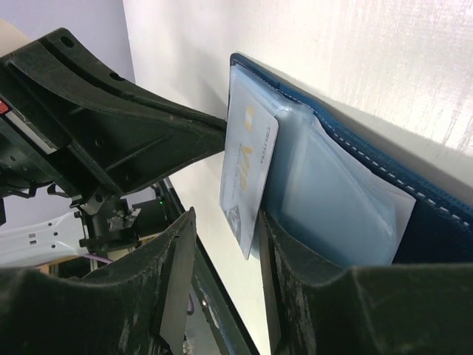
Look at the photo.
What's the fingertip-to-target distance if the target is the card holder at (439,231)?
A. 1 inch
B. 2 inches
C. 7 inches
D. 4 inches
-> D
